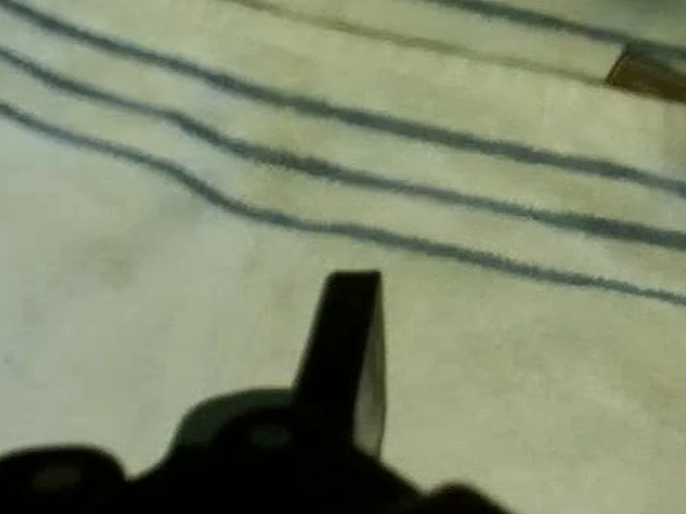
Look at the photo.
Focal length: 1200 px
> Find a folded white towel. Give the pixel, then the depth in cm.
(169, 303), 54.3 cm
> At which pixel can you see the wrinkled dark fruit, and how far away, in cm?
not found
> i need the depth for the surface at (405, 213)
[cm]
48.0 cm
